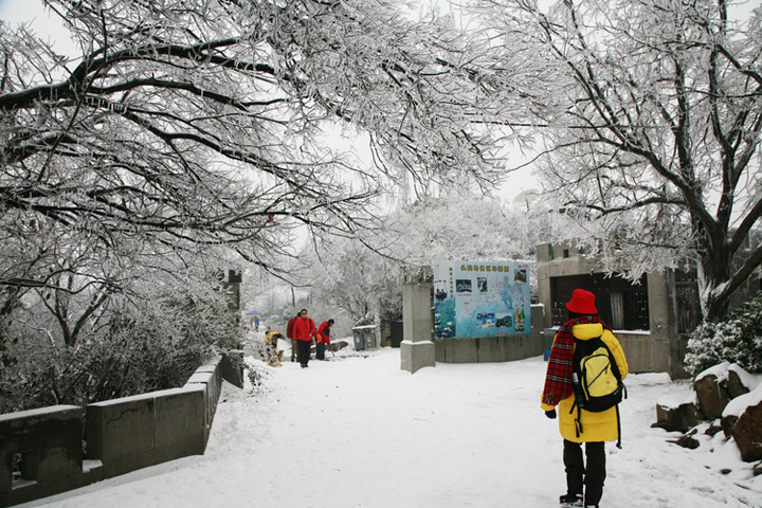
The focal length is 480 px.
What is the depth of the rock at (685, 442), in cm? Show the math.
Opposite edges: (668, 440), (697, 447)
True size ≈ 35.6 cm
Size in pixels = √((697 - 668)² + (447 - 440)²) = 30 px
Distance = focal length × true size / size in pixels = 480 × 35.6 / 30 = 569.6 cm
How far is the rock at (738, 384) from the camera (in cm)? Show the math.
Opposite edges: (731, 368), (731, 398)
True size ≈ 34.5 cm
Size in pixels = 398 - 368 = 30 px
Distance = focal length × true size / size in pixels = 480 × 34.5 / 30 = 552.0 cm
